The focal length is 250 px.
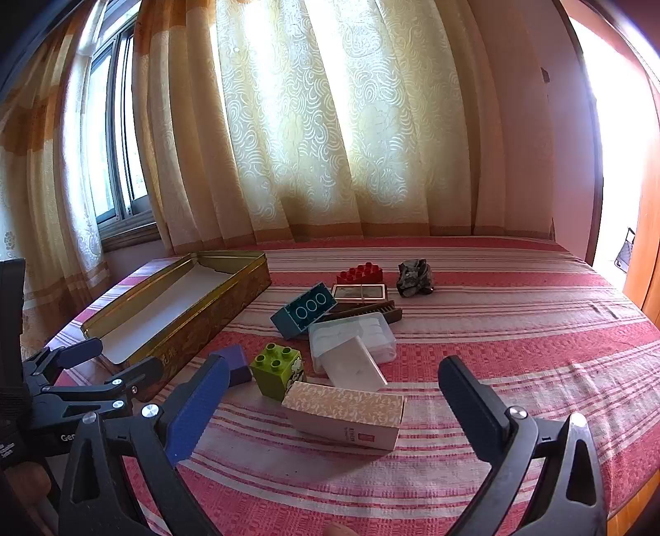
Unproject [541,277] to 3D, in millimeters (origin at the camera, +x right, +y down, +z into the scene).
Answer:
(361, -11, 330)

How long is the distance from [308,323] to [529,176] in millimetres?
580

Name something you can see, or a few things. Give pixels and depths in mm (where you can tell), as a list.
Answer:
- clear plastic case [351,332]
- patterned carton [345,412]: 143 mm
- white box [355,367]: 187 mm

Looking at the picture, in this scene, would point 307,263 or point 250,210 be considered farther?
point 250,210

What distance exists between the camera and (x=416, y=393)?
192 millimetres

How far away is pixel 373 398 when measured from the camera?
0.488 feet

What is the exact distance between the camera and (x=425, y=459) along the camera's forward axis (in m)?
0.14

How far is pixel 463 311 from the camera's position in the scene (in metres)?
0.29

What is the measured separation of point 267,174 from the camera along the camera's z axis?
1.652 ft

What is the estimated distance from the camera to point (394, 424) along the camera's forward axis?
0.432ft

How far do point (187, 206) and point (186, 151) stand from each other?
148mm

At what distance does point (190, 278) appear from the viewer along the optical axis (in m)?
0.43

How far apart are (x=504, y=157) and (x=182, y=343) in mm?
661

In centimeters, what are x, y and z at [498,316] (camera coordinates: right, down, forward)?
(20.5, 4.0, 26.4)

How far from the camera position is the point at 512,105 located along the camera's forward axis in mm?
336

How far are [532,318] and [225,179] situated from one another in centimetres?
63.9

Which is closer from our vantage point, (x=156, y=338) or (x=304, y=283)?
(x=156, y=338)

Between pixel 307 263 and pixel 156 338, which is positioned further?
pixel 307 263
